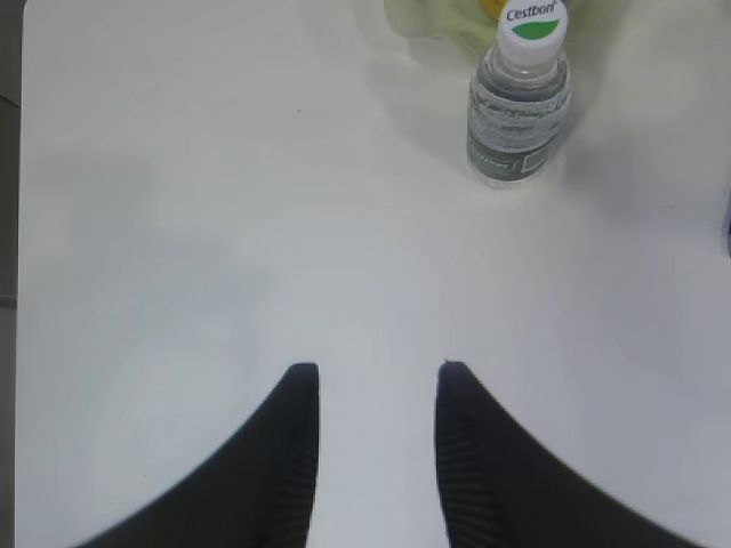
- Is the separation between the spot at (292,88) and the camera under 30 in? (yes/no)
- Yes.
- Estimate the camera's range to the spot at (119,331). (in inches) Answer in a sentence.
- The camera sees the spot at (119,331) at a depth of 18.2 in.
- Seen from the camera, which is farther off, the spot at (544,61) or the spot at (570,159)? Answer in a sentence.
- Checking the spot at (544,61) against the spot at (570,159), the farther from the camera turns out to be the spot at (570,159).
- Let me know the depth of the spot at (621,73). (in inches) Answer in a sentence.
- The distance from the camera to the spot at (621,73) comes out to 17.1 in.
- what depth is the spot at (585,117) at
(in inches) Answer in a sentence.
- The image puts the spot at (585,117) at a depth of 17.0 in.
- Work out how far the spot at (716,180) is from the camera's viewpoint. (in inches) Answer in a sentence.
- The camera sees the spot at (716,180) at a depth of 15.9 in.
